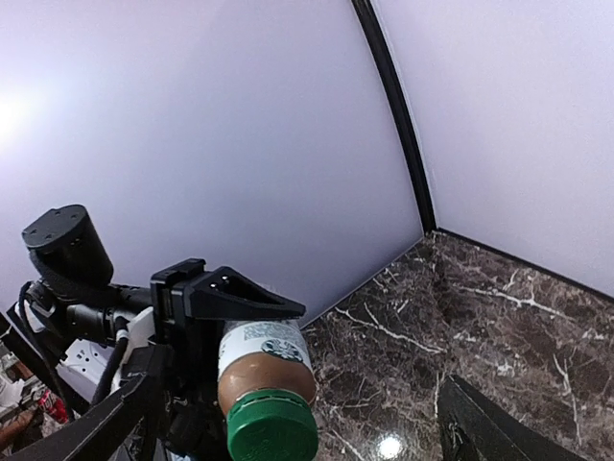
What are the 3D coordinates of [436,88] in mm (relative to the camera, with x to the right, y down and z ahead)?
(299, -306, 619)

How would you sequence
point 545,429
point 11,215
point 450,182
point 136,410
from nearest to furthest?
point 136,410 → point 545,429 → point 11,215 → point 450,182

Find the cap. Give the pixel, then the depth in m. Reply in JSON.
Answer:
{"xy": [271, 427], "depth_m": 0.119}

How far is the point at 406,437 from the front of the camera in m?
0.425

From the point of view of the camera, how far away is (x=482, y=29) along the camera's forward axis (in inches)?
17.38

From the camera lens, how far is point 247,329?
0.629 ft

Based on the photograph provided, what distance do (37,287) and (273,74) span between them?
1.801 feet

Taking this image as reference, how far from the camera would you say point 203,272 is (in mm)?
240

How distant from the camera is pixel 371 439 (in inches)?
17.54

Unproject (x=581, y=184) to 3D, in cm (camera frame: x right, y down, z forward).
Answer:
(49.7, -8.1, 42.2)

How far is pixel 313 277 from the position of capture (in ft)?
2.507

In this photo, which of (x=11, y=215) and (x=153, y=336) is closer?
(x=153, y=336)

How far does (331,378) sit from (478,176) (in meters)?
0.531

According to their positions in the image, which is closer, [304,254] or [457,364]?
[457,364]

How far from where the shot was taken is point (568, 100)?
0.375 meters

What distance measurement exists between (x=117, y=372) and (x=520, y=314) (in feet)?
2.096

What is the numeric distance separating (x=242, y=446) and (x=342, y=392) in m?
0.486

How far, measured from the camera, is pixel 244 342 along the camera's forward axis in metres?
0.175
